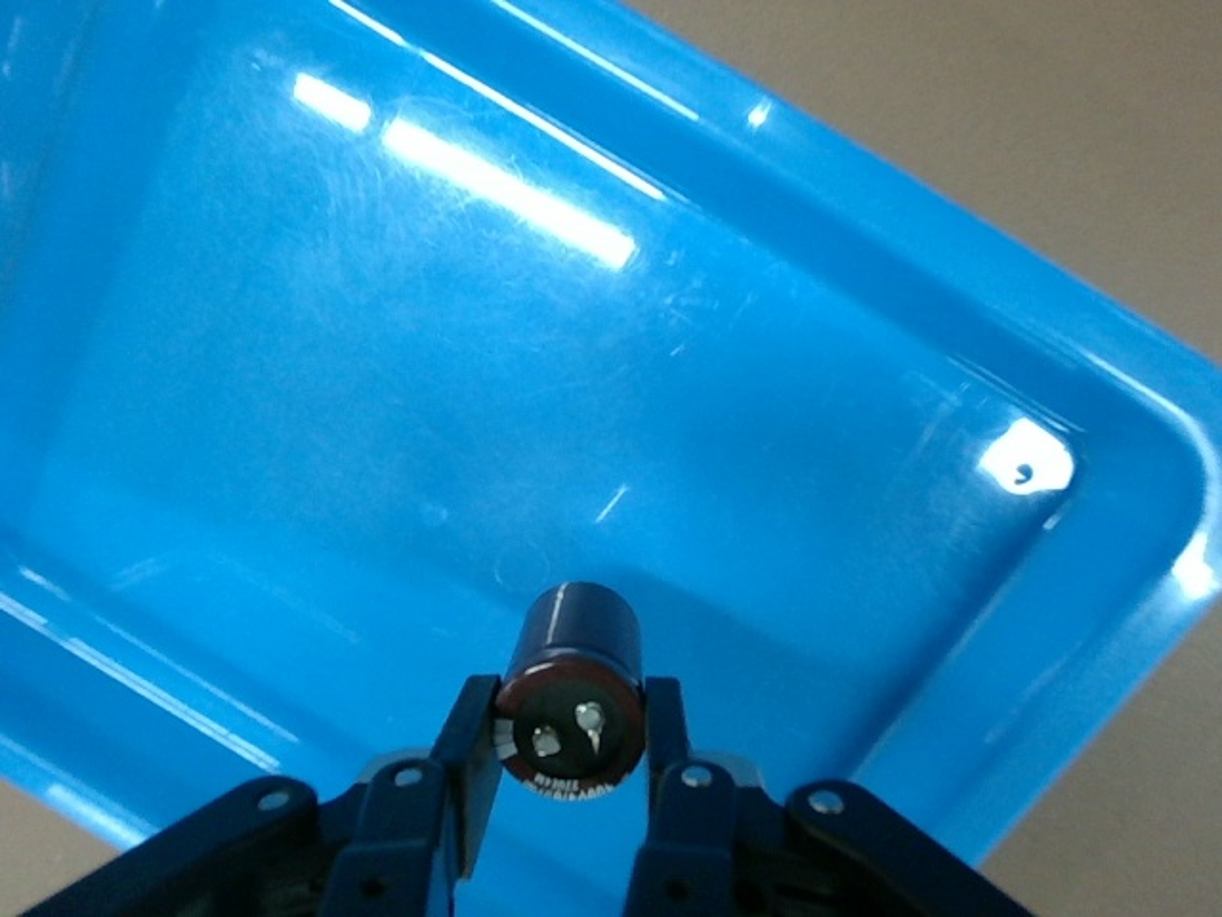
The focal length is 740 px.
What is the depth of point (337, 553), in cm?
21.9
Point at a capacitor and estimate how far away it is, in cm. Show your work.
Position in the image: (573, 669)
Endpoints: (501, 689), (642, 689)
Size in pixels = 642 − 501 = 141 px
Actual size ≈ 2.9 cm
Distance from the camera = focal length × actual size ÷ size in pixels = 740 × 2.9 ÷ 141 = 15.2 cm
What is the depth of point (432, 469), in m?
0.209
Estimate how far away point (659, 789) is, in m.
0.116
